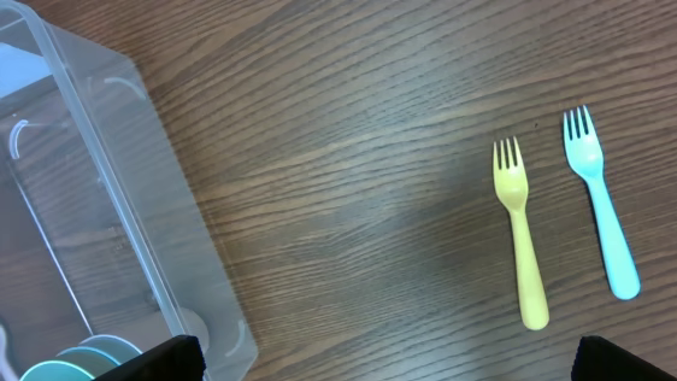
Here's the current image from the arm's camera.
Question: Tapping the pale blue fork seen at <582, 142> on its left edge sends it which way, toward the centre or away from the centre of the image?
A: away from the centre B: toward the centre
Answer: A

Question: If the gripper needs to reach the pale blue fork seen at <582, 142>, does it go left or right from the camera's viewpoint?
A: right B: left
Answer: A

